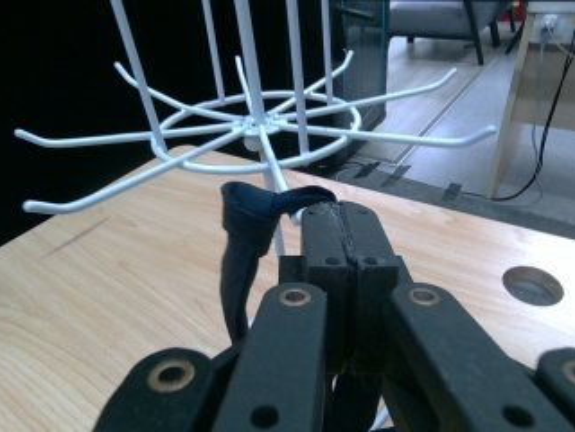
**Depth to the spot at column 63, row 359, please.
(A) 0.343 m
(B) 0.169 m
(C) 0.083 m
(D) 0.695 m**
A

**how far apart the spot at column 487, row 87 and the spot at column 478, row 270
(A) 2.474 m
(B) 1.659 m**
A

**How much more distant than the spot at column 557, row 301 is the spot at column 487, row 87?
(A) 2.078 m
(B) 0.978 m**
A

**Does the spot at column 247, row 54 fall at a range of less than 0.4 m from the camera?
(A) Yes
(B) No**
A

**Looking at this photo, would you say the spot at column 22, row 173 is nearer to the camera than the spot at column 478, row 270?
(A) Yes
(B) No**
B

